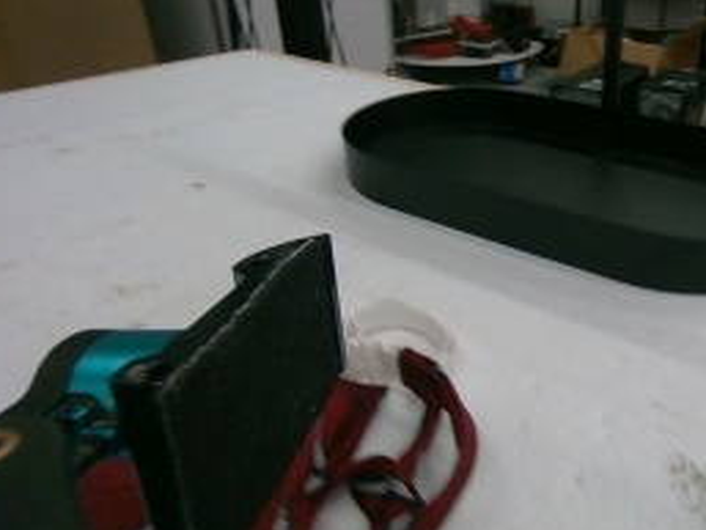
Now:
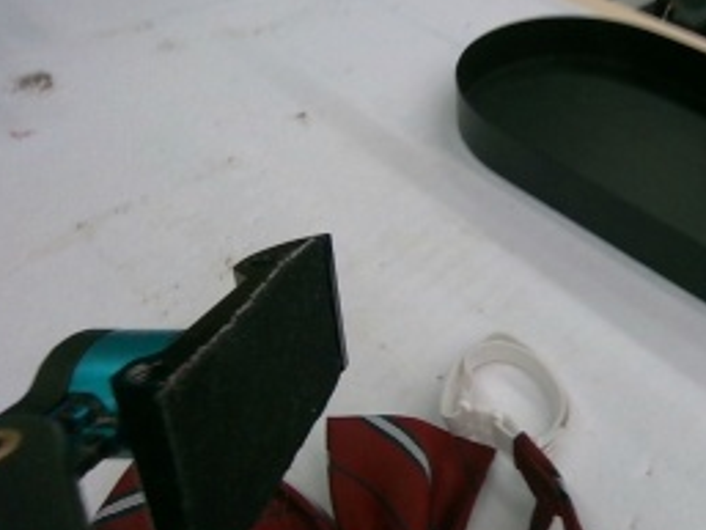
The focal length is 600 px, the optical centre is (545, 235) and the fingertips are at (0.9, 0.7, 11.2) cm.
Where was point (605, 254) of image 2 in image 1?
[488, 247]
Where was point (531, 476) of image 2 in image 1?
[417, 380]
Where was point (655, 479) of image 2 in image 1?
[541, 391]
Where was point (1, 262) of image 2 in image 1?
out of view
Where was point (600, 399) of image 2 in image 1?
[487, 343]
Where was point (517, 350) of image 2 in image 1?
[406, 310]
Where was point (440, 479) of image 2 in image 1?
[333, 407]
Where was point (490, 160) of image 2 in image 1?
[378, 196]
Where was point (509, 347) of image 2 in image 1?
[398, 308]
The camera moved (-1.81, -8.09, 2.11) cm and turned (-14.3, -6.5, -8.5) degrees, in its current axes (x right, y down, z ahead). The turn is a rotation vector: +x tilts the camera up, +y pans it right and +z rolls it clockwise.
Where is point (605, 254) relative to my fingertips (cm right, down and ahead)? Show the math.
In image 1: (488, 247)
Lens distortion: small
With the camera's turn undone = (488, 247) rotated by (14.3, 6.5, 8.5) degrees = (566, 92)
Parallax in y = 92 - 254 = -162 px
Pixels from centre = 92 - 235 = -143 px
Depth = (focal length · move down - pixels from centre · move ahead) / parallax = (600 · (-8.09) - (-143) · 2.11) / (-162) = (-4854 - (-301.73)) / (-162) = -4552.27 / (-162) = 28.1 cm
Right of the camera = (x - centre x) · depth / focal length = (605 - 545) · 28.1 / 600 = 2.8 cm
Down from the camera = (y - centre y) · depth / focal length = (254 - 235) · 28.1 / 600 = 0.9 cm
From the fingertips = (right, down, depth) - fingertips = (2.8, 0.9, 28.1) - (0.9, 0.7, 11.2) = (1.9, 0.2, 16.9) cm
Between the fingers? no
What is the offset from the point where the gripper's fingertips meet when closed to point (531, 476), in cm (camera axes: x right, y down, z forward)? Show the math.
In image 1: (417, 380)
Lens distortion: small
With the camera's turn undone = (417, 380) rotated by (14.3, 6.5, 8.5) degrees = (481, 212)
Parallax in y = 212 - 476 = -264 px
Pixels from centre = 212 - 235 = -23 px
Depth = (focal length · move down - pixels from centre · move ahead) / parallax = (600 · (-8.09) - (-23) · 2.11) / (-264) = (-4854 - (-48.53)) / (-264) = -4805.47 / (-264) = 18.2 cm
Right of the camera = (x - centre x) · depth / focal length = (531 - 545) · 18.2 / 600 = -0.4 cm
Down from the camera = (y - centre y) · depth / focal length = (476 - 235) · 18.2 / 600 = 7.3 cm
From the fingertips = (right, down, depth) - fingertips = (-0.4, 7.3, 18.2) - (0.9, 0.7, 11.2) = (-1.3, 6.6, 7.0) cm
Between the fingers? no
